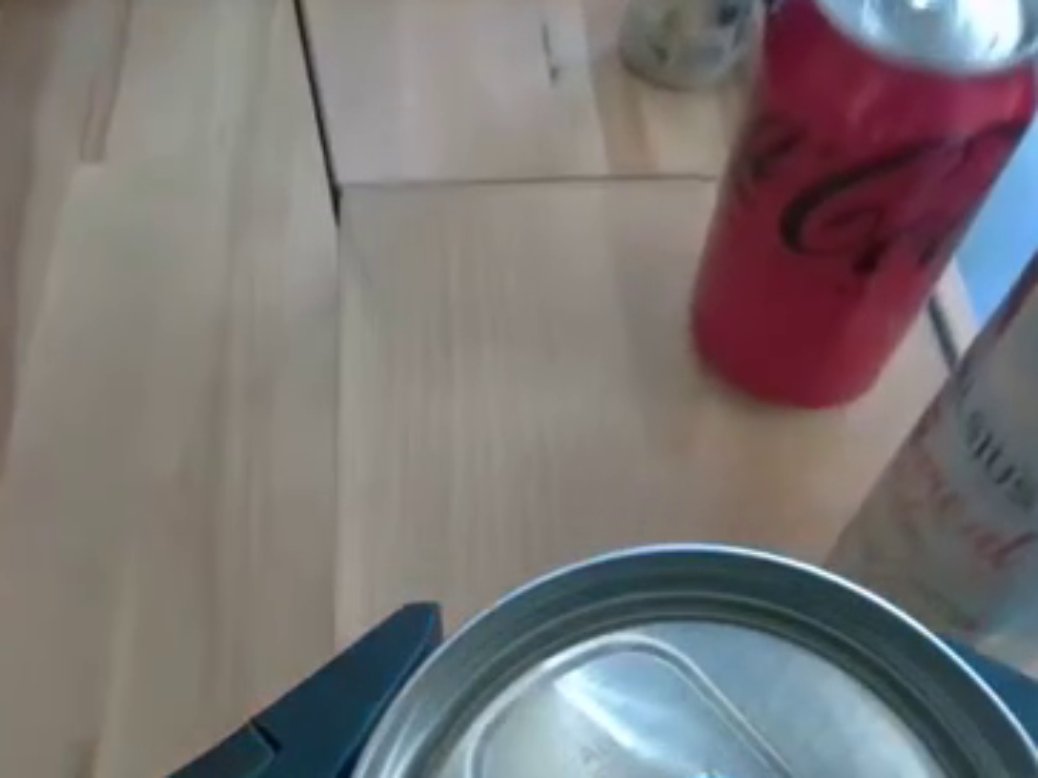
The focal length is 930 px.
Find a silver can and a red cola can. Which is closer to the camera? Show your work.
Silver can: pixel (693, 742), depth ≈ 6.9 cm
Red cola can: pixel (896, 84), depth ≈ 19.0 cm
Comparison: 6.9 < 19.0
Answer: silver can
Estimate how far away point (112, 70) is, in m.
0.41
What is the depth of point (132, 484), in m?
0.31
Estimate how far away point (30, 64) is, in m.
0.41
